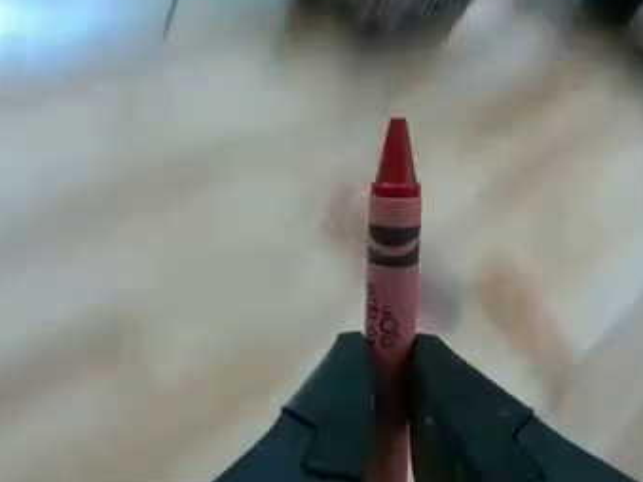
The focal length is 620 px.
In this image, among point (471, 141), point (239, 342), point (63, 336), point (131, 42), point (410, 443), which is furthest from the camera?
point (471, 141)

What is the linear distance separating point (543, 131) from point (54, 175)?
37.4 centimetres

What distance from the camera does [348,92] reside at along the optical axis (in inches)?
18.25

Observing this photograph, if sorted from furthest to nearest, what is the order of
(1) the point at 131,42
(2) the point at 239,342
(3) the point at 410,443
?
(1) the point at 131,42 → (2) the point at 239,342 → (3) the point at 410,443

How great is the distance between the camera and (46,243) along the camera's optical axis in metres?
0.320

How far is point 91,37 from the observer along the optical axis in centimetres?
41.9

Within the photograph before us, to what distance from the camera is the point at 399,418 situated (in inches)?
3.64

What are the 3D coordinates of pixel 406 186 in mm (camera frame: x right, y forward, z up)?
(13, 93, 8)

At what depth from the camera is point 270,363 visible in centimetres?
31.6

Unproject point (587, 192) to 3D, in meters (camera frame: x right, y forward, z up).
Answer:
(0.208, 0.475, 0.038)

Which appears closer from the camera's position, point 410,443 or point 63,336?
point 410,443

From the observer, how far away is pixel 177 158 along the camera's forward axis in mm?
379

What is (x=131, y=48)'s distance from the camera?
0.424 metres

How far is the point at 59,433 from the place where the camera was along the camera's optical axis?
10.55 inches

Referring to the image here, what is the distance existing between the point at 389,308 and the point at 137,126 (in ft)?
1.065

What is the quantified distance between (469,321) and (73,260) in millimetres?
226

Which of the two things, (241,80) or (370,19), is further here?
(370,19)

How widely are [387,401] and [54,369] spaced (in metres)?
0.247

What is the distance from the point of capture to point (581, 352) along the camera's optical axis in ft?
1.243

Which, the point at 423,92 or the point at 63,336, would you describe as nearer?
the point at 63,336

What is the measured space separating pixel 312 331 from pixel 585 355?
6.97 inches

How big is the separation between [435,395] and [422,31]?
493mm

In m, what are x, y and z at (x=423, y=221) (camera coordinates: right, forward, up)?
(0.068, 0.407, 0.013)
